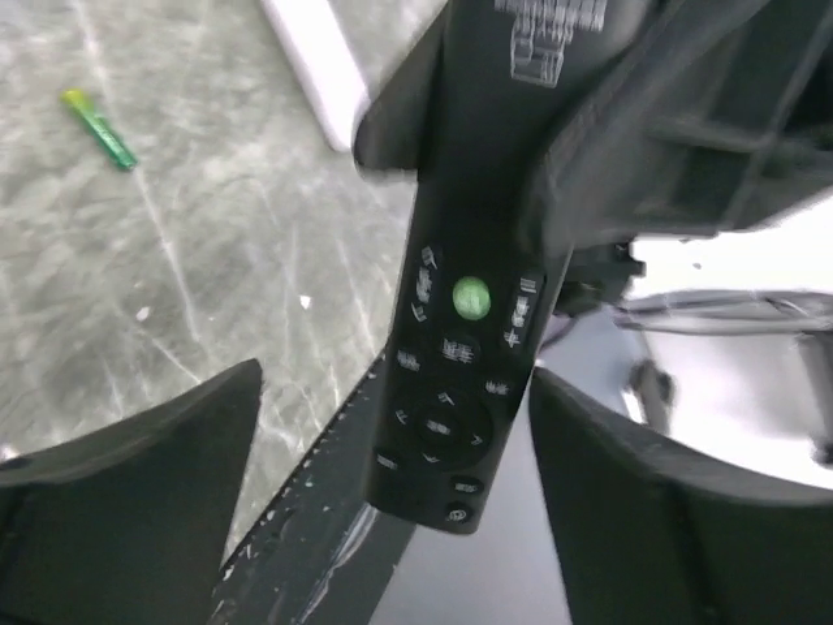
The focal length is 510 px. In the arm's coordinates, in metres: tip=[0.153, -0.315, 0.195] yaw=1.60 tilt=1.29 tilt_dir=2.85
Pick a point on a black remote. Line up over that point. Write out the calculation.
Black remote: pixel (456, 352)
Where the gripper would land: (394, 376)
Error right in the image ≈ -0.012 m, after correcting for the viewing angle (in raw pixels, the point is right of the landing spot)
Error up in the image ≈ 0.001 m
Image right, in the arm's axes = (cos(yaw), sin(yaw)) = (cos(1.60), sin(1.60)) = (-0.029, 1.000)
Image up, in the arm's axes = (-sin(yaw), cos(yaw)) = (-1.000, -0.029)
Move = error right × image right + error up × image up = -0.012 × (-0.029, 1.000) + 0.001 × (-1.000, -0.029) = (-0.001, -0.012) m
Goal = tip + move = (0.153, -0.315) + (-0.001, -0.012) = (0.152, -0.327) m
Length of the move = √((-0.001)² + (-0.012)²) = 0.012 m
Lined up already (within 0.02 m)? 0.012 < 0.02, so yes
